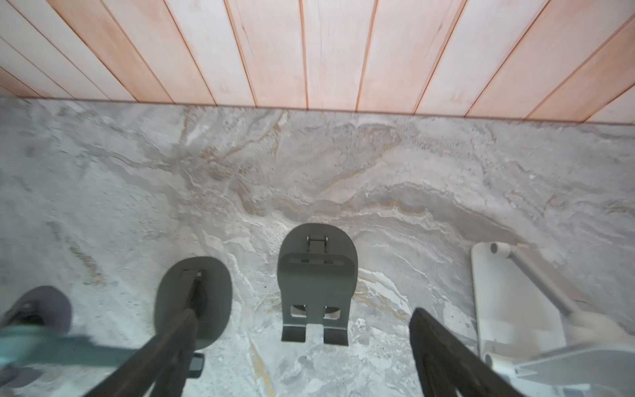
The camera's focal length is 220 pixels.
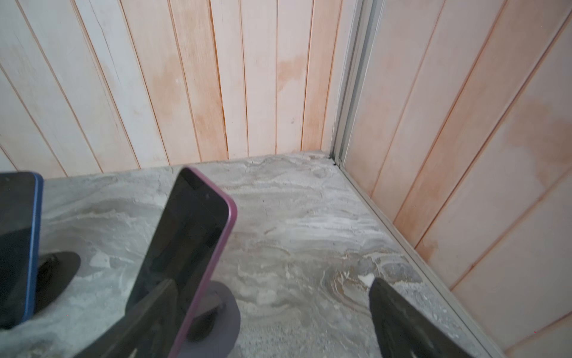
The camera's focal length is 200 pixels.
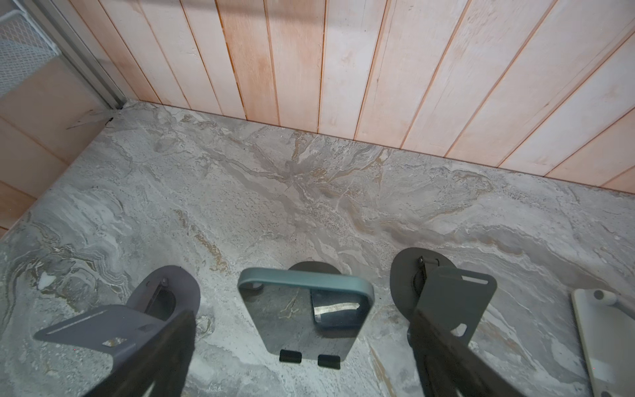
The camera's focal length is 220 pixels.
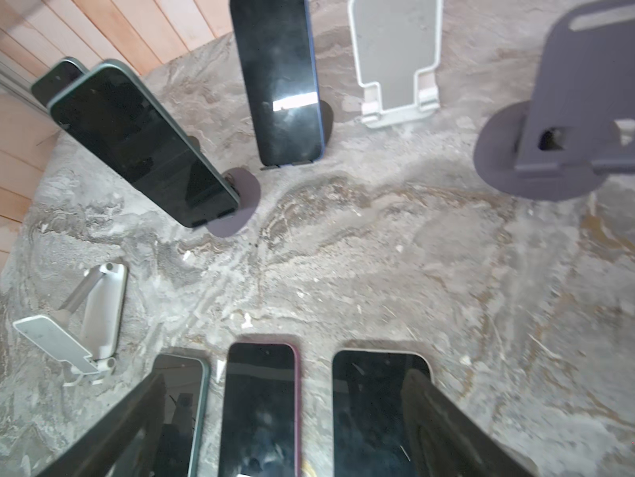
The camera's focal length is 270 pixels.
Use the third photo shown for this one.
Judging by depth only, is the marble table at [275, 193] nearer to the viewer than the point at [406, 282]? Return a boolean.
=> false
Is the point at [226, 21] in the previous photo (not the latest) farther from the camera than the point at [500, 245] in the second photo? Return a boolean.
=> true
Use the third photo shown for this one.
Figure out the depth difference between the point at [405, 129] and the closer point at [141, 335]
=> 134 millimeters
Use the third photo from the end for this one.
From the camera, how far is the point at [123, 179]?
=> 415 millimeters
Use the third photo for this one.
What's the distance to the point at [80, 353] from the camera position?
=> 239 millimeters
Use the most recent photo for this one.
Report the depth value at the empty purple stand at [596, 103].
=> 166 millimeters
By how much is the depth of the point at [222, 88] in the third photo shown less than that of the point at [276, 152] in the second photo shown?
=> 134 millimeters
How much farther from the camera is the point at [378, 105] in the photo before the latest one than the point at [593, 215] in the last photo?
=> 117 millimeters
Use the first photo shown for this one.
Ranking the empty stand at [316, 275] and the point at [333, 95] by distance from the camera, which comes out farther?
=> the point at [333, 95]
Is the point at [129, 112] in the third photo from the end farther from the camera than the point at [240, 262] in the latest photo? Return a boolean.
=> true
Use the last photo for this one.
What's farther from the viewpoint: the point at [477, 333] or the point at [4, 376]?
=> the point at [4, 376]
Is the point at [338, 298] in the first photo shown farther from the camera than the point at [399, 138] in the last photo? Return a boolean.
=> false
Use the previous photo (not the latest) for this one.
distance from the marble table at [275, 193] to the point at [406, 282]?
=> 200 millimeters
